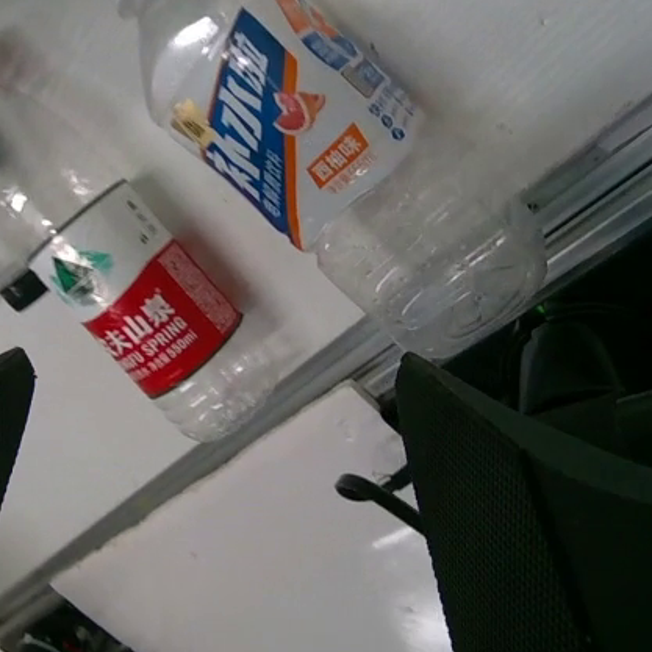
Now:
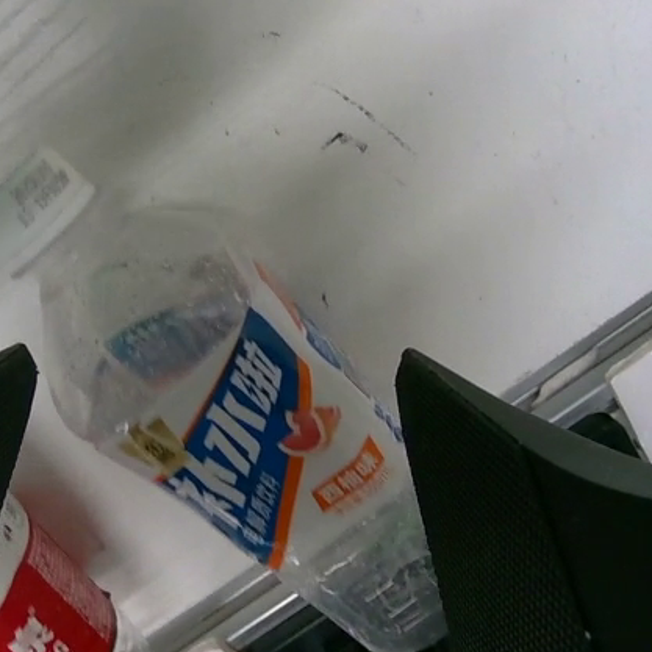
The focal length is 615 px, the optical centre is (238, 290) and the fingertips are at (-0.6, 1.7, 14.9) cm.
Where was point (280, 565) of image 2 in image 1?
[300, 237]
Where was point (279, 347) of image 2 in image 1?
[264, 39]
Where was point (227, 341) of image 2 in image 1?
[224, 33]
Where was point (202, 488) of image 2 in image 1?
[228, 161]
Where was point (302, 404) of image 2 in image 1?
[286, 87]
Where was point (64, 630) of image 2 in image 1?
[184, 312]
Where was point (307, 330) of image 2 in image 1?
[311, 36]
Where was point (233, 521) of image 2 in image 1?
[255, 193]
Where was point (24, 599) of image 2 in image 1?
[152, 282]
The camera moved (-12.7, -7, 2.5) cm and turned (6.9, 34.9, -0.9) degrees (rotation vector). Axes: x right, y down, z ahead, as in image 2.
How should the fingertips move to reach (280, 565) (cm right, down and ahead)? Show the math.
Match in image 1: (300, 237)
Lens distortion: small
With the camera's turn undone = (300, 237) rotated by (-6.9, -34.9, 0.9) degrees = (-105, 309)
Parallax in x = -105 - 280 = -385 px
Pixels from centre = -105 - 238 = -343 px
Depth = (focal length × move right - pixels from centre × move ahead) / parallax = (615 × (-12.7) - (-343) × 2.5) / (-385) = (-7810.5 - (-857.5)) / (-385) = -6953 / (-385) = 18.1 cm
Right of the camera = (x - centre x) × depth / focal length = (280 - 238) × 18.1 / 615 = 1.2 cm
Down from the camera = (y - centre y) × depth / focal length = (565 - 290) × 18.1 / 615 = 8.1 cm
Offset = (right, down, depth) - fingertips = (1.2, 8.1, 18.1) - (-0.6, 1.7, 14.9) = (1.8, 6.4, 3.2) cm
Is that point where the fingertips would close? no
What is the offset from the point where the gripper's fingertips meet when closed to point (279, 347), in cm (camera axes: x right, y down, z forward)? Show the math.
Match in image 1: (264, 39)
Lens distortion: small
With the camera's turn undone = (264, 39) rotated by (-6.9, -34.9, 0.9) degrees = (-141, 85)
Parallax in x = -141 - 279 = -420 px
Pixels from centre = -141 - 238 = -379 px
Depth = (focal length × move right - pixels from centre × move ahead) / parallax = (615 × (-12.7) - (-379) × 2.5) / (-420) = (-7810.5 - (-947.5)) / (-420) = -6863 / (-420) = 16.3 cm
Right of the camera = (x - centre x) × depth / focal length = (279 - 238) × 16.3 / 615 = 1.1 cm
Down from the camera = (y - centre y) × depth / focal length = (347 - 290) × 16.3 / 615 = 1.5 cm
Offset = (right, down, depth) - fingertips = (1.1, 1.5, 16.3) - (-0.6, 1.7, 14.9) = (1.7, -0.2, 1.4) cm
Is that point where the fingertips would close? maybe
